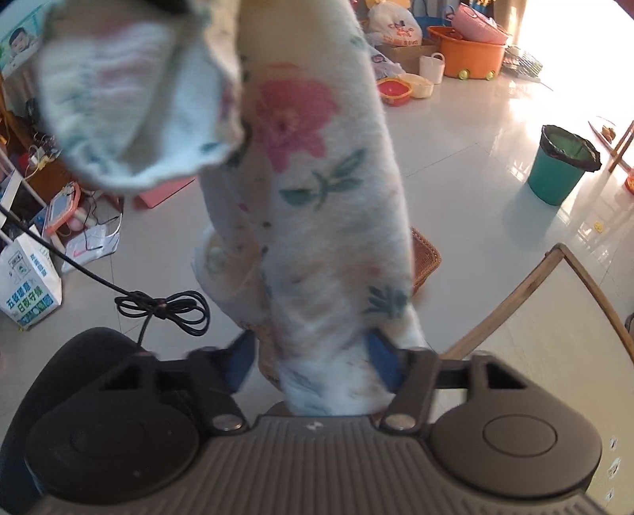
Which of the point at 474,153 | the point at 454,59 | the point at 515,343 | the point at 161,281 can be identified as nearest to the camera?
the point at 515,343

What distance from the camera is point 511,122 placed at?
48.73 inches

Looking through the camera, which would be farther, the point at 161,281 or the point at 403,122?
the point at 403,122

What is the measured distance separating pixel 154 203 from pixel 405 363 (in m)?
1.26

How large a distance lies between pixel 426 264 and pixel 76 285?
1278 mm

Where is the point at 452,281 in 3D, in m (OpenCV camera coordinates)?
(0.417, 0.051, 0.812)

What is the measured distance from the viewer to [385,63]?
1.35 metres

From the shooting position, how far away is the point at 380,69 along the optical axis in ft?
4.52

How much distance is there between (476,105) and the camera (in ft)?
4.37

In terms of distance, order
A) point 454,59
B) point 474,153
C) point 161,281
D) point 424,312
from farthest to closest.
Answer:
point 454,59 > point 474,153 > point 161,281 > point 424,312

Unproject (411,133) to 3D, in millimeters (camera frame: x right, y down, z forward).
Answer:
(448, -599, 1206)

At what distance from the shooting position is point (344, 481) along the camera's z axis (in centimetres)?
3.9

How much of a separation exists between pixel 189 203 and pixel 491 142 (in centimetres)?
140.3

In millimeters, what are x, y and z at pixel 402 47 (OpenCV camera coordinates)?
(531, -1289, 1349)

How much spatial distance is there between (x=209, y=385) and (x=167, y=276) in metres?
0.98

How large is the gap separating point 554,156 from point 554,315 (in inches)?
34.23

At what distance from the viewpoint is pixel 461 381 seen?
0.07 m

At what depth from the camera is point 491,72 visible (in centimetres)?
146.9

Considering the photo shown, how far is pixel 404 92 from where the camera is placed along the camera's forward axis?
1.33m

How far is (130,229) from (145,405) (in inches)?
49.25

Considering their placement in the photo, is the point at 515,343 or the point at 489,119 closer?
the point at 515,343

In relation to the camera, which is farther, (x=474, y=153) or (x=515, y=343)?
(x=474, y=153)

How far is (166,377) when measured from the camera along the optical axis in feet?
0.24
